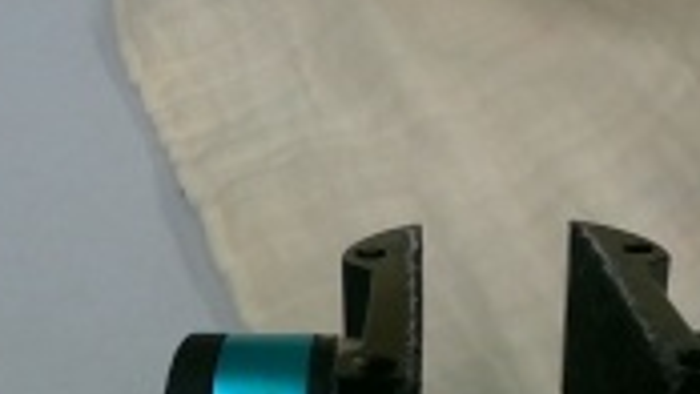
Estimate how far from the lens point <432, 66> is. Use cm. Use a full sentence.

The camera sees point <432, 66> at a depth of 16.9 centimetres.

Estimate how far from the lens point <118, 239> is. Use cm. Use a full sentence.

The camera sees point <118, 239> at a depth of 15.6 centimetres.

Estimate how far from the lens point <404, 203> is. Use cm. Use a full sentence.

The camera sees point <404, 203> at a depth of 15.1 centimetres.

Estimate how far from the lens point <303, 379> is. Use cm. Use a full sentence.

The camera sees point <303, 379> at a depth of 8.0 centimetres.

